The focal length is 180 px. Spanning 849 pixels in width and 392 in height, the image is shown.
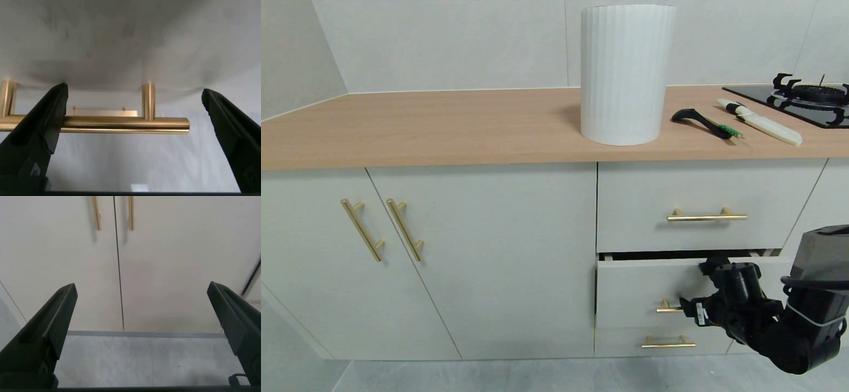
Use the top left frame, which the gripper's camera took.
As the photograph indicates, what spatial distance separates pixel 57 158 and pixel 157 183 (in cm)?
28.9

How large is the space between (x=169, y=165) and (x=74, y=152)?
0.274 meters

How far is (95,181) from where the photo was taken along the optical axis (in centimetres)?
48.7

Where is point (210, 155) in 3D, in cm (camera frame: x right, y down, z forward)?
(23.5, 16.8, 53.3)

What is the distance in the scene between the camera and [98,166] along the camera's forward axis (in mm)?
493

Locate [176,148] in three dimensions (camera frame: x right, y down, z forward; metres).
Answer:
(0.134, 0.147, 0.525)

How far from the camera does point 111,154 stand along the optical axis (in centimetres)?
50.1

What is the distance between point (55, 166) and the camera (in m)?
0.478

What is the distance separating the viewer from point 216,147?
0.539m

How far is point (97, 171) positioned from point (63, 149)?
0.112 meters

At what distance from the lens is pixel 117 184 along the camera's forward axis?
0.492 meters

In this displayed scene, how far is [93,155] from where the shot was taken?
19.50 inches

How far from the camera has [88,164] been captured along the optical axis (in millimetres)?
490

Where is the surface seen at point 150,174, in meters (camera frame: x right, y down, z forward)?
(0.055, 0.216, 0.505)

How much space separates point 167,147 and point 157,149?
3.3cm

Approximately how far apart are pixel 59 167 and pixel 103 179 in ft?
0.407

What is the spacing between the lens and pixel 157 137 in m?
0.521

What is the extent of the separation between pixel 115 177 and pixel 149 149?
0.404 ft
